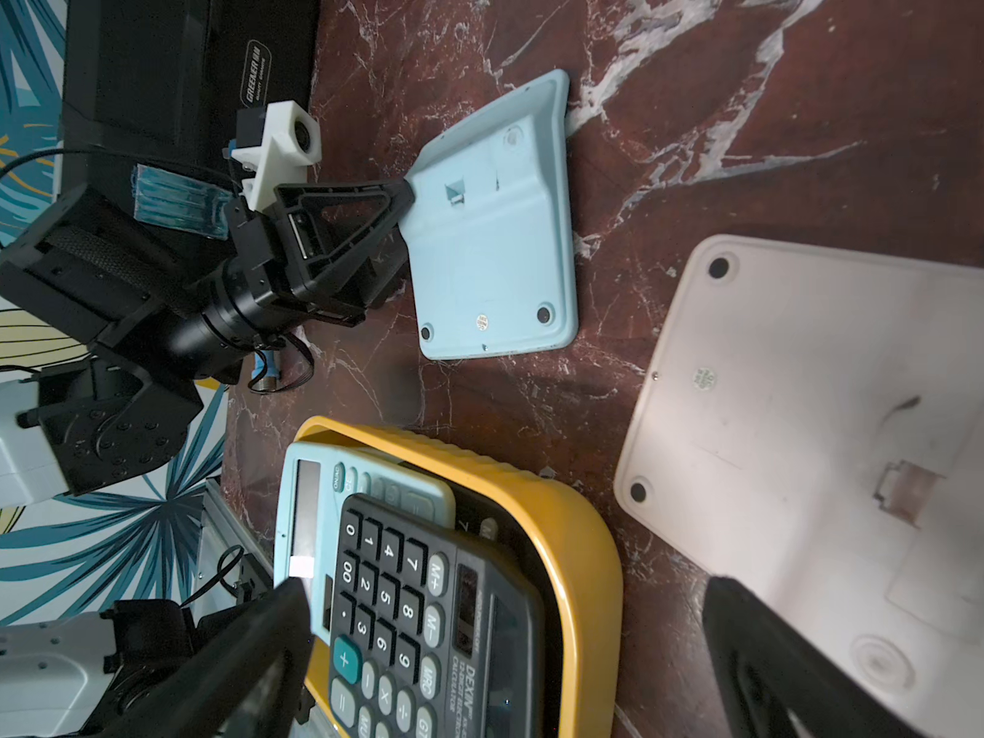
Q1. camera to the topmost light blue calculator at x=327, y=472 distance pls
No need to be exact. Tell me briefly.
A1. Roughly 28 centimetres.

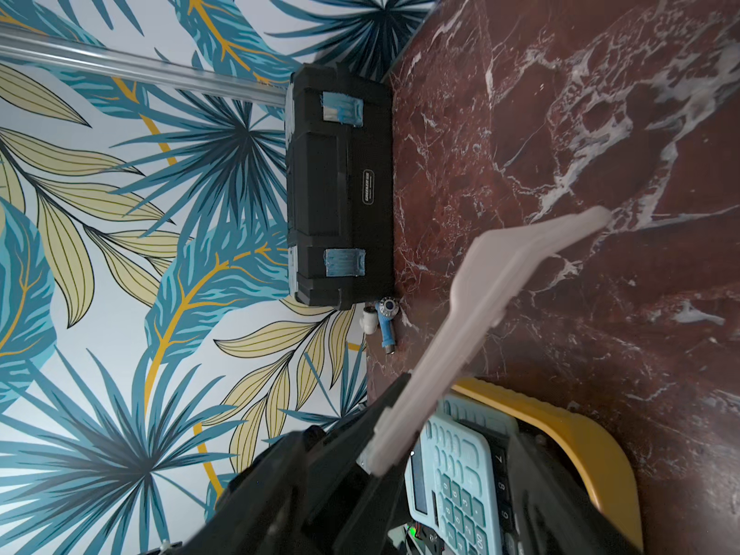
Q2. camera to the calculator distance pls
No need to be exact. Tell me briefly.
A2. Roughly 30 centimetres.

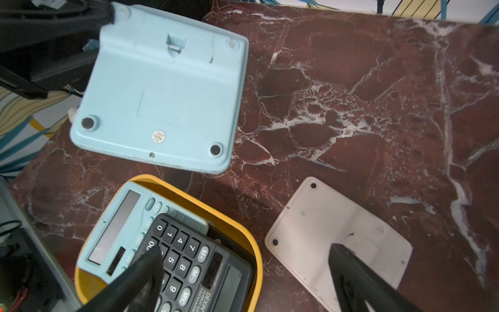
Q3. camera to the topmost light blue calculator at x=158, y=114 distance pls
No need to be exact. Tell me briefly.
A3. Roughly 13 centimetres.

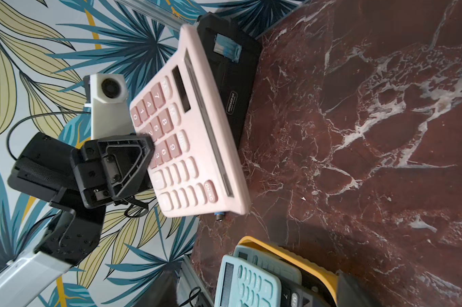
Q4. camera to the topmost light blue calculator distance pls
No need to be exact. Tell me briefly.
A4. Roughly 34 centimetres.

